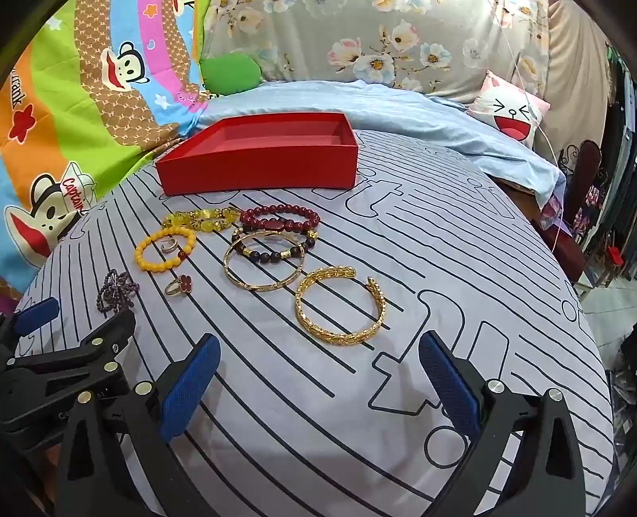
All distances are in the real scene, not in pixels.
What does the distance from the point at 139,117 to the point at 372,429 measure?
2.345 feet

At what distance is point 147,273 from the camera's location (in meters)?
0.17

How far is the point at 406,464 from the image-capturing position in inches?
3.38

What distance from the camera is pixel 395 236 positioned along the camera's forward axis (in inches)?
8.16

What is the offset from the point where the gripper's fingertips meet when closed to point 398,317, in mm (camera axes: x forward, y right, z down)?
(21, 49, -5)

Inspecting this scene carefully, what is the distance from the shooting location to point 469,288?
6.47 inches

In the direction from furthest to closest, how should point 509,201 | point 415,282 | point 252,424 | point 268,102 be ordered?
point 268,102 > point 509,201 > point 415,282 > point 252,424

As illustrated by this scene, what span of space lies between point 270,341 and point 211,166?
204 millimetres

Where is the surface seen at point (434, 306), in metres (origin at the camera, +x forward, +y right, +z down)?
(0.155, 0.079, 0.026)

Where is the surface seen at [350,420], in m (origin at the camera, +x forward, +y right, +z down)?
(0.105, 0.015, 0.076)

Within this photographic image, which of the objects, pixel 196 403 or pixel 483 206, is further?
pixel 483 206

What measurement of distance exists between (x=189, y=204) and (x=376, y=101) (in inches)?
28.52

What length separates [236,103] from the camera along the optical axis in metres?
0.60

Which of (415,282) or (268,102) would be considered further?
(268,102)

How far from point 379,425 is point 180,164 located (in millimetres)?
300

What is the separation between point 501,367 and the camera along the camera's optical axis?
0.384 ft

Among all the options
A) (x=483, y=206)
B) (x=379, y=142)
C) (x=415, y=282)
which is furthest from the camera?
(x=379, y=142)

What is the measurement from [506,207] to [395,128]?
14.80 inches

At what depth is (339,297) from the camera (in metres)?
0.16

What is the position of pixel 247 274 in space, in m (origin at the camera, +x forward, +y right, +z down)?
(0.175, -0.053, 0.005)

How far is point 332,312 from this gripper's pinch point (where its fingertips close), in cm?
2.6

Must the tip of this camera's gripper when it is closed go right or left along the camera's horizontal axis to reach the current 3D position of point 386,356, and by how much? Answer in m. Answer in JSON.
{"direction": "right", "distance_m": 0.037}

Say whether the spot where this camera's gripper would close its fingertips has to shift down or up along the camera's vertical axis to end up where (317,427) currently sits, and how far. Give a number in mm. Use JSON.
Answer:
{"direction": "down", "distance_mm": 42}

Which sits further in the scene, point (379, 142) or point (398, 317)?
point (379, 142)

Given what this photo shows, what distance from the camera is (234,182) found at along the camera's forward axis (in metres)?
0.25

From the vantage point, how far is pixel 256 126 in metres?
0.41

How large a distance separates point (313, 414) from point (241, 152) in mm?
238
